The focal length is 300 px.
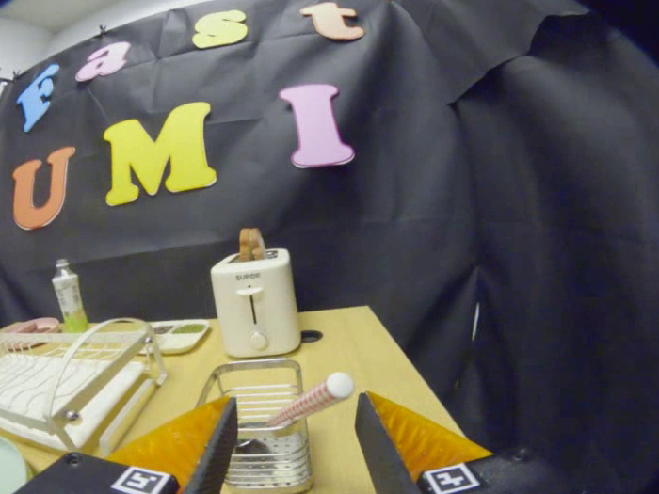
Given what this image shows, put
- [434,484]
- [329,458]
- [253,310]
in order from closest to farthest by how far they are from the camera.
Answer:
1. [434,484]
2. [329,458]
3. [253,310]

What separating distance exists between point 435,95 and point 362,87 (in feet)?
0.763

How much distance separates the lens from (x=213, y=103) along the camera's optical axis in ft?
2.443

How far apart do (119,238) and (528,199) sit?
1060 millimetres

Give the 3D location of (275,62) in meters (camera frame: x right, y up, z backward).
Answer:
(-0.143, 0.670, -0.762)

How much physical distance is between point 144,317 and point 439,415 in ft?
2.595

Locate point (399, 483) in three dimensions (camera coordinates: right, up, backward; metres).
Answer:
(0.024, -0.078, -0.061)

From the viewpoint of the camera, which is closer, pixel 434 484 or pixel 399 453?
pixel 434 484

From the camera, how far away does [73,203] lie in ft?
2.229

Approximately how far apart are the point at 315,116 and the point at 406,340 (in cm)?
76.5

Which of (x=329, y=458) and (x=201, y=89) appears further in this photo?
(x=201, y=89)

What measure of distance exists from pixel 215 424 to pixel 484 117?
891 millimetres

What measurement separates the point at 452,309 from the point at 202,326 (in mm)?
679

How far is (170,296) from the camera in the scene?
72.9cm

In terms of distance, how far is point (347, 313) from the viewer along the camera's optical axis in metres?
0.630

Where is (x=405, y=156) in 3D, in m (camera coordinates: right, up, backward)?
(0.216, 0.295, -0.805)

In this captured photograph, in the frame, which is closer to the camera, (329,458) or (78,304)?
(329,458)

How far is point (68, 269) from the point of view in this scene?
47.7 centimetres

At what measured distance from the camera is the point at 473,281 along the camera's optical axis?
82.0 centimetres

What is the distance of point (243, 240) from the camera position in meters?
0.515

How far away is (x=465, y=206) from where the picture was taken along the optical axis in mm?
809

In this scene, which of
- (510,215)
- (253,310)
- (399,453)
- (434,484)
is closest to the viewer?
(434,484)

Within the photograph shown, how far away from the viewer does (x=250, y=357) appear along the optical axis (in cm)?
42.7
